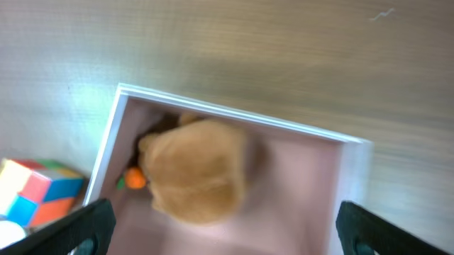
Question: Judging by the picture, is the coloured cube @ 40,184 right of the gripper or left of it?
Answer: Left

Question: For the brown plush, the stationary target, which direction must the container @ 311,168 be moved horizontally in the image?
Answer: Left

